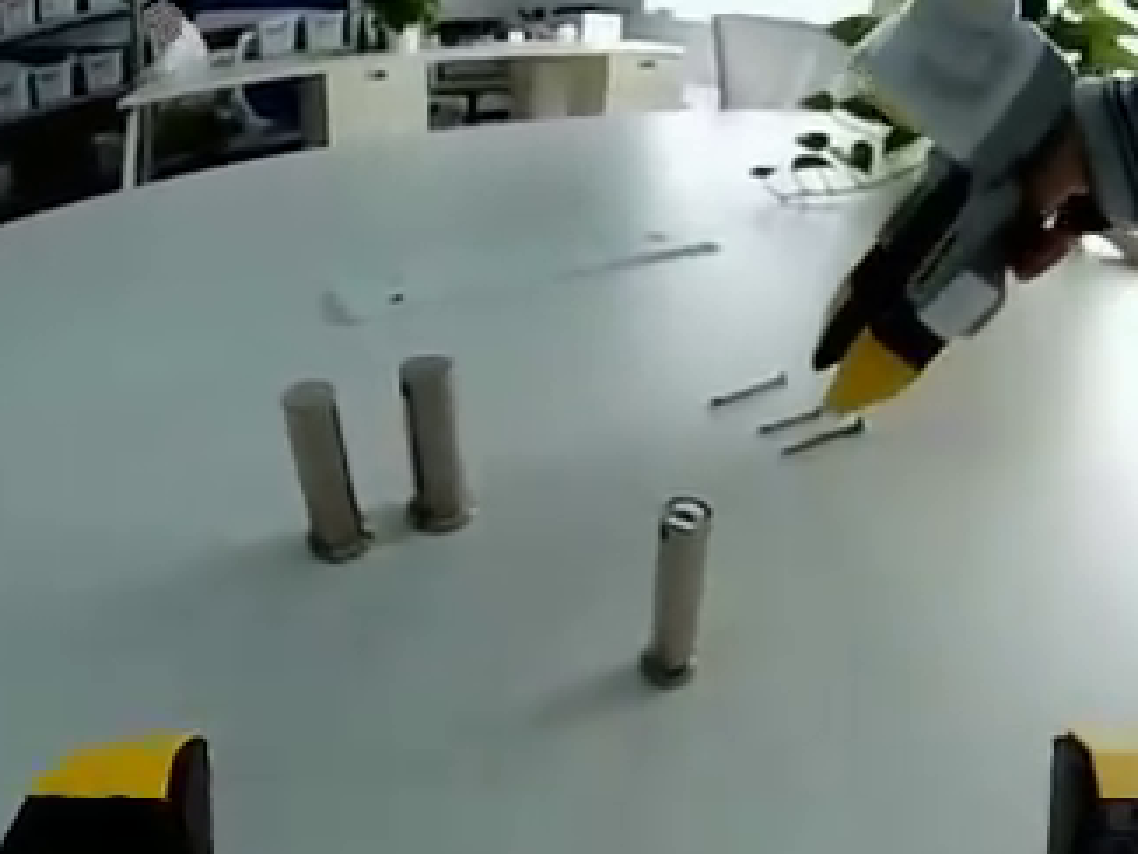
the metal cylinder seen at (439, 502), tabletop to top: 0.064 m.
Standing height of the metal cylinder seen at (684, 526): 0.063 m.
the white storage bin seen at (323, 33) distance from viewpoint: 4.222 m.
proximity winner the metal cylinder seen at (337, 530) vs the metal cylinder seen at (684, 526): The metal cylinder seen at (684, 526).
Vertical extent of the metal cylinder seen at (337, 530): 0.064 m.
